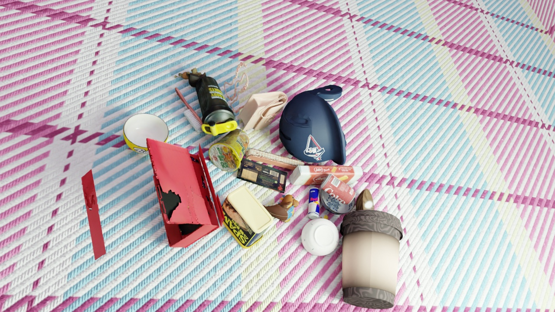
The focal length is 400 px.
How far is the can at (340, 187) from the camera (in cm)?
117.6
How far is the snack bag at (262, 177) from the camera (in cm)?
118.9
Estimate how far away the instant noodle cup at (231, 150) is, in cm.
116.4
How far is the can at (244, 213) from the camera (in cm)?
104.4
